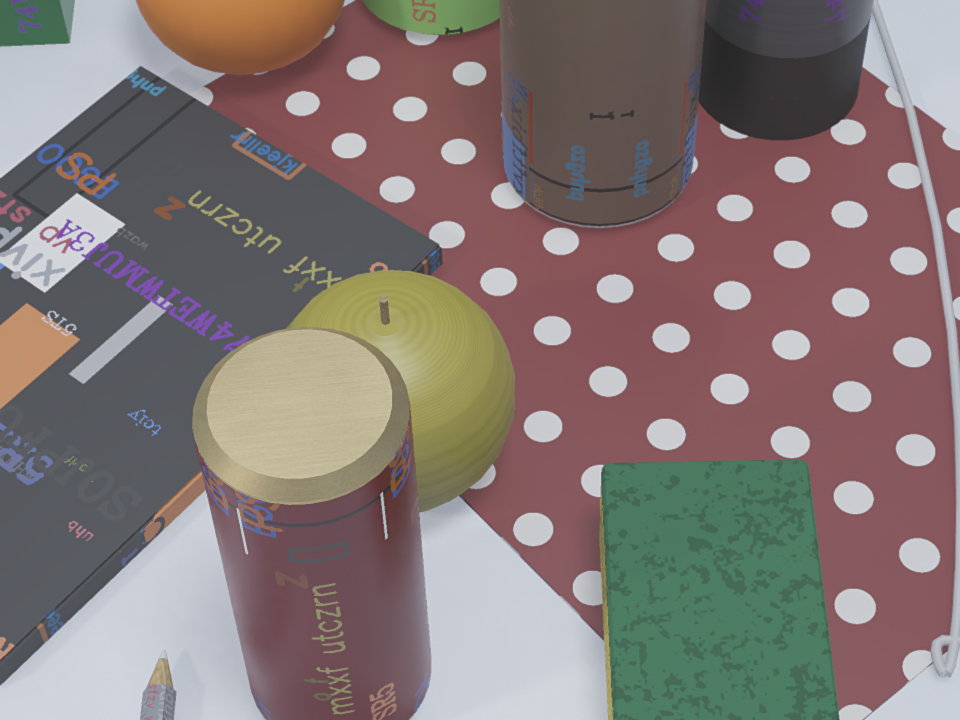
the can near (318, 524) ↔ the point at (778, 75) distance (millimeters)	287
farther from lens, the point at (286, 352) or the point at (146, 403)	point at (146, 403)
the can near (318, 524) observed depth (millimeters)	505
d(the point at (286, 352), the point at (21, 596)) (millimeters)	153
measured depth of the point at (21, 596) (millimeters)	623
